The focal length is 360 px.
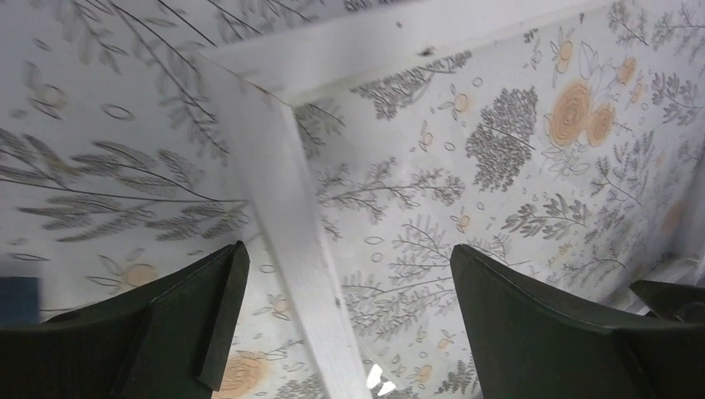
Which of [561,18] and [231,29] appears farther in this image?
[561,18]

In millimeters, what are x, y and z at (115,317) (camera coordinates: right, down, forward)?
(-48, 23, 70)

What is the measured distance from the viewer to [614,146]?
27.0 cm

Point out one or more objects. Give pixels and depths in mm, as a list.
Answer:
- frame bar (291, 216): 158 mm

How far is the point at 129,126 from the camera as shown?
0.383 feet

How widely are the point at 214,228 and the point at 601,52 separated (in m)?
0.247

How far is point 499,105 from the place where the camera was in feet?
0.637

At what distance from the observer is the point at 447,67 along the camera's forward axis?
169mm

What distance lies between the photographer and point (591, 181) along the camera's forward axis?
272 mm

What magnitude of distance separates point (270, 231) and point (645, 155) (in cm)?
32.2

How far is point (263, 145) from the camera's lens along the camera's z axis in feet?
0.460

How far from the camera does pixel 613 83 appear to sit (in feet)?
0.784

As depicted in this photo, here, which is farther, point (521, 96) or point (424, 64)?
point (521, 96)

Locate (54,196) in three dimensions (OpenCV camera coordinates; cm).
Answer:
(-9.7, -0.2, 11.4)

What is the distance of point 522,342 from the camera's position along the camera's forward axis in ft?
0.288

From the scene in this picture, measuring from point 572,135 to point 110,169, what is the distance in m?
0.260

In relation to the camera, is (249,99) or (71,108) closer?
(71,108)

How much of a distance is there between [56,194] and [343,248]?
4.50 inches
